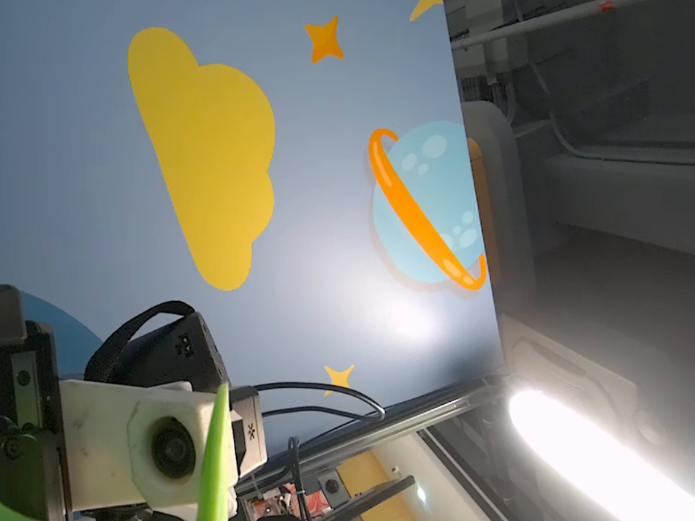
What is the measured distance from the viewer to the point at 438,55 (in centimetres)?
79.6

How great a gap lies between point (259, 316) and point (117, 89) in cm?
38.2

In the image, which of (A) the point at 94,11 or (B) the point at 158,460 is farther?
(A) the point at 94,11

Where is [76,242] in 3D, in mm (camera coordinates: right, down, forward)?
(-399, -29, 659)

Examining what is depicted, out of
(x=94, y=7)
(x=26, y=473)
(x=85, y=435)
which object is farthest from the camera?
(x=94, y=7)

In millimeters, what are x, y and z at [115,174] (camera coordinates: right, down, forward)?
(-332, -117, 661)

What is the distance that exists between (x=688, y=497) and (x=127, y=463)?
668 millimetres

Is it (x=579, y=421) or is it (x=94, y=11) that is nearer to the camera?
(x=94, y=11)

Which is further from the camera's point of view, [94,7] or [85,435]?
[94,7]

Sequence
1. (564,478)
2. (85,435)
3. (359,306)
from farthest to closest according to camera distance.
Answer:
(359,306)
(564,478)
(85,435)

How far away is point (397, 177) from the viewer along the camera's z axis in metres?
0.821

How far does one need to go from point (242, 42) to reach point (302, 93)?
10.5 cm

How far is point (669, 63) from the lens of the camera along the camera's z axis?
3098mm

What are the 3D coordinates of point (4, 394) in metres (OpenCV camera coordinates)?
(-0.139, 0.050, 0.168)

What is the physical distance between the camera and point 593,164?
2.974m

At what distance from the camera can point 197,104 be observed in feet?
2.245

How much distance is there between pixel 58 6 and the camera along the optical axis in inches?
23.31

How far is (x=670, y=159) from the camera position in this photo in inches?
106.18

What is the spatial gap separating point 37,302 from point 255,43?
472 millimetres

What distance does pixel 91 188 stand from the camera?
653 millimetres

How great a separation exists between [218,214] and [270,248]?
3.79 inches

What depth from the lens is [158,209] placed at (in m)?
0.695

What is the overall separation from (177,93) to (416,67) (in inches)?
13.36
